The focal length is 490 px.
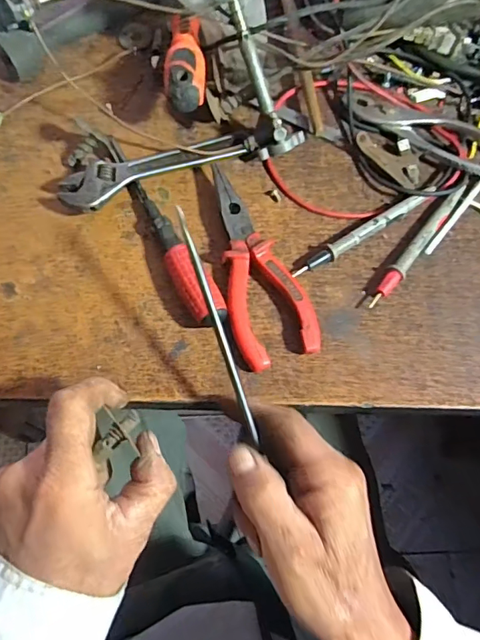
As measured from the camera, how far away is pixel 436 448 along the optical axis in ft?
3.623

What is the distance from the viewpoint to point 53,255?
13.22 inches

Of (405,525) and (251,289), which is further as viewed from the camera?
(405,525)

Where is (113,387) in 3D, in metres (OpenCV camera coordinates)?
(-0.070, 0.038, 0.262)

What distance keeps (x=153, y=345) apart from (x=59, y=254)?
0.094m

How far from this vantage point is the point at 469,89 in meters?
0.415

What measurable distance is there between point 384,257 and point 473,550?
3.241 ft

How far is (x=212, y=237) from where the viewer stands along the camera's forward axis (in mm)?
352

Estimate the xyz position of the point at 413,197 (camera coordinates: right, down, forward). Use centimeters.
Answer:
(12.1, -8.5, 36.4)

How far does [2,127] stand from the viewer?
14.62 inches

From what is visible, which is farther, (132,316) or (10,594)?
(132,316)

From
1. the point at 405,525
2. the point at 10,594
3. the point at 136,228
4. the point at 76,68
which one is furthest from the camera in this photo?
the point at 405,525

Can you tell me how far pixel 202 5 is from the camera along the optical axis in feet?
1.127

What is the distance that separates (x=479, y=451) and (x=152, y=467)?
3.200ft

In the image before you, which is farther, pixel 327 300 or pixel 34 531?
pixel 327 300

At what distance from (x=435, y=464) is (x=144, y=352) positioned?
0.989 m

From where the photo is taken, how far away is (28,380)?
30.2cm

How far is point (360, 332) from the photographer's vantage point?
1.101 ft

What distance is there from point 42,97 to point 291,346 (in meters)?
0.273

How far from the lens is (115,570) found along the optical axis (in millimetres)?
242

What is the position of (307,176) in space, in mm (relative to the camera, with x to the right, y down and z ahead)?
(48, -105, 377)

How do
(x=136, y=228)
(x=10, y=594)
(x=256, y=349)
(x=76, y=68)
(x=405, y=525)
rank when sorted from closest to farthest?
(x=10, y=594) → (x=256, y=349) → (x=136, y=228) → (x=76, y=68) → (x=405, y=525)

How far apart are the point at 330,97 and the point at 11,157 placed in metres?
0.250
